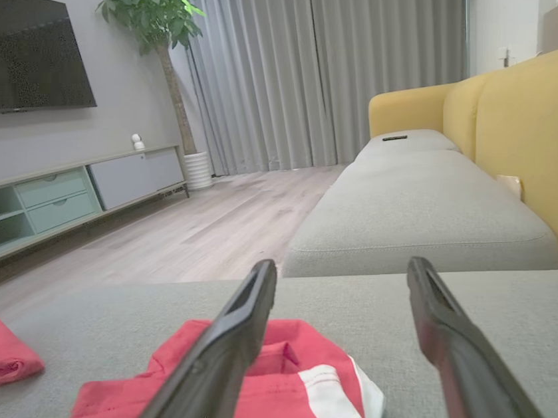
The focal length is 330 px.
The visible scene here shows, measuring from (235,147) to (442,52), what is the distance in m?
2.600

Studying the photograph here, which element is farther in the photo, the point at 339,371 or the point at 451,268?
the point at 451,268

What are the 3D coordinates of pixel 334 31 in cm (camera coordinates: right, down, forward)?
(59.9, -187.4, 359.0)

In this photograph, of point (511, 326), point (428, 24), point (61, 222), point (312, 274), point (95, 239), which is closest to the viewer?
point (511, 326)

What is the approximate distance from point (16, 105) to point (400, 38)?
3268 millimetres

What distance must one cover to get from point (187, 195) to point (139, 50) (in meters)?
1.467

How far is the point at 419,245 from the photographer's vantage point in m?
0.592

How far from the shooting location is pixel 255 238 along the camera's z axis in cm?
188.3

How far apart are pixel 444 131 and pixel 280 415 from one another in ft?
8.876

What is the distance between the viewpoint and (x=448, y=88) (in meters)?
2.554

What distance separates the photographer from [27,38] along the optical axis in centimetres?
248.7

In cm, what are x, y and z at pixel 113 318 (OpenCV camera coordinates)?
(-21.9, 14.8, 46.4)

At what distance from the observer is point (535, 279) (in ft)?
1.144

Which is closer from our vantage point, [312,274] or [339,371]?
[339,371]

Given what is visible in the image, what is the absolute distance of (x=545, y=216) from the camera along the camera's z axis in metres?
0.646

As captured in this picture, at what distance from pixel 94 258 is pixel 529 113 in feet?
7.254

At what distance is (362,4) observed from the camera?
3.435m

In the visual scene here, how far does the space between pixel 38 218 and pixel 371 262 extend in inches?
85.71

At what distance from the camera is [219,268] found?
1560 millimetres

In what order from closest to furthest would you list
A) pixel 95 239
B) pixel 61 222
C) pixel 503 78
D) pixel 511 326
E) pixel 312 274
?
pixel 511 326
pixel 312 274
pixel 503 78
pixel 61 222
pixel 95 239

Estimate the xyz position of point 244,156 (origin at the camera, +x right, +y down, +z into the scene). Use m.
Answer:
(-0.416, -0.652, 4.360)

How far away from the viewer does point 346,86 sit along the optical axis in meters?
3.707

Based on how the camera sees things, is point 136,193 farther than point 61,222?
Yes
